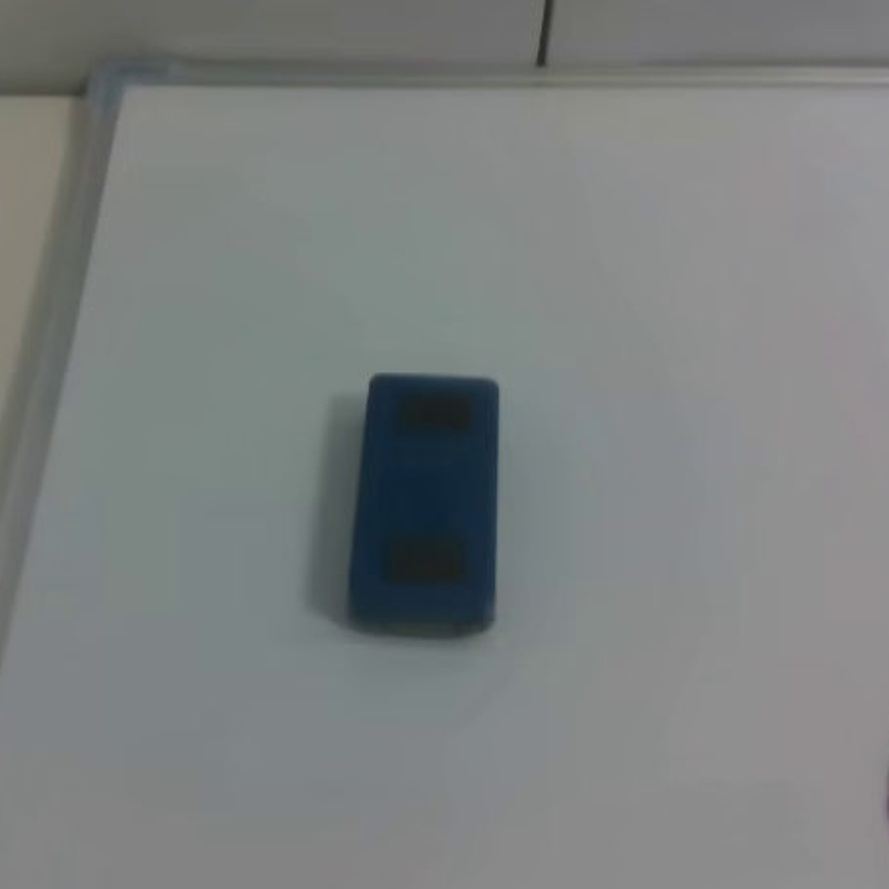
how wide would u say the eraser at pixel (426, 501) is
No need to be exact.
54 millimetres
What is the maximum extent of the eraser at pixel (426, 501)? No need to be exact.
109 millimetres
